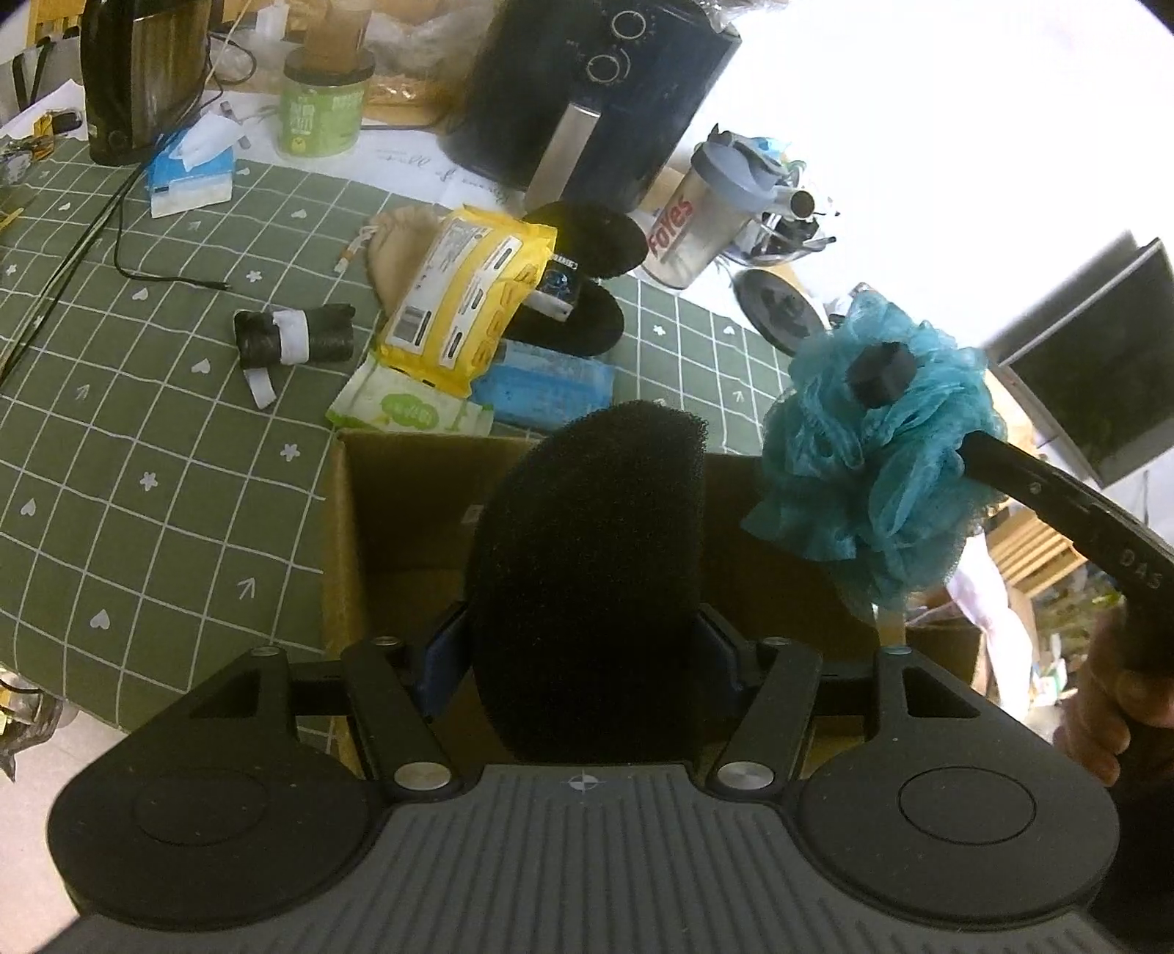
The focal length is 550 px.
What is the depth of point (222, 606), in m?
0.28
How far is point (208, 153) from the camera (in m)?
0.35
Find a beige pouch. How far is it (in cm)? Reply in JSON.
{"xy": [396, 243], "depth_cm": 42.8}
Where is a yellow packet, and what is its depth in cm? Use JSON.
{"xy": [469, 293], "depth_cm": 36.6}
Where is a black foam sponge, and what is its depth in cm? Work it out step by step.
Location: (587, 573)
Opposite edges: (465, 577), (699, 586)
Size in the image = sqrt((699 - 465)**2 + (586 - 577)**2) = 234 px
True size ~ 5.6 cm
Depth = focal length * true size / size in the image = 550 * 5.6 / 234 = 13.2 cm
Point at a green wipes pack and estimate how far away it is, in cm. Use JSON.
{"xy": [408, 404], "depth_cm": 36.6}
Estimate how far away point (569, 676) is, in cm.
12.4
